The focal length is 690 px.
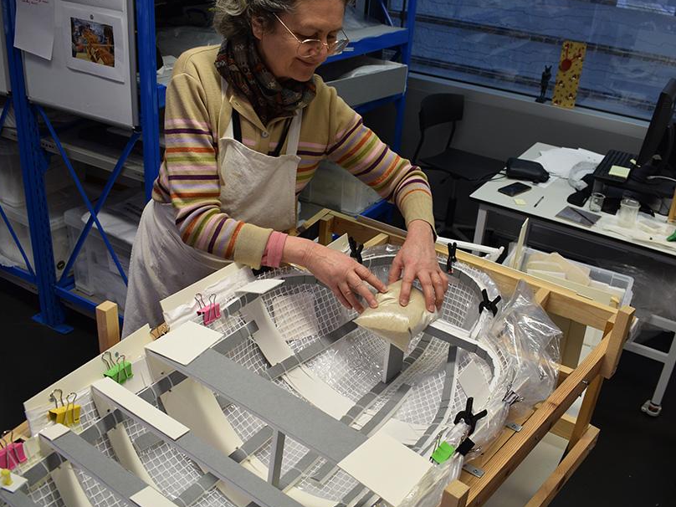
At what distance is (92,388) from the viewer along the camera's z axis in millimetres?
1162

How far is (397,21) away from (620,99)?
1548mm

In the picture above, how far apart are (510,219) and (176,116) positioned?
3.16m

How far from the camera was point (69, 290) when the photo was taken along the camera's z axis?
10.7 ft

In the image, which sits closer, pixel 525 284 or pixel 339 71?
pixel 525 284

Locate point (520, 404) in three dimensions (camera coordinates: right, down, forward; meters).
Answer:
(0.34, 0.28, 1.29)

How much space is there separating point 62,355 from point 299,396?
6.81 ft

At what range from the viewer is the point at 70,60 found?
2.53 m

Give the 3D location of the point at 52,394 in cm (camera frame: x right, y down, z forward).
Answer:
(-46, 23, 113)

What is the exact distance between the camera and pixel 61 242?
3244 mm

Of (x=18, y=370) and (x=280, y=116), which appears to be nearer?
(x=280, y=116)

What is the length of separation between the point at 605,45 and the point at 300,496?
3.84 m

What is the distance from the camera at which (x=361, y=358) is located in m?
1.57

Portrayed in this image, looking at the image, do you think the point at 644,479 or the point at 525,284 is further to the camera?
the point at 644,479

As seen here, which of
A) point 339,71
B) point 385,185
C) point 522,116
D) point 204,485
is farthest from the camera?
point 522,116

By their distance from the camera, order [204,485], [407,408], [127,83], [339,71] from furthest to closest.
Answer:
[339,71] → [127,83] → [407,408] → [204,485]

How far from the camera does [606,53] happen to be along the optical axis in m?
4.21

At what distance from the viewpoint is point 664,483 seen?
2.68 meters

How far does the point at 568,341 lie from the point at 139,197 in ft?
6.76

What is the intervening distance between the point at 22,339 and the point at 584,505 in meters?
2.53

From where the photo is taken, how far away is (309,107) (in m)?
1.64

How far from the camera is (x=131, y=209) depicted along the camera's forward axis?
3.08 m

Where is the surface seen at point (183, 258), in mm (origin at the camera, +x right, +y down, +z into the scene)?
(-400, 12, 1803)
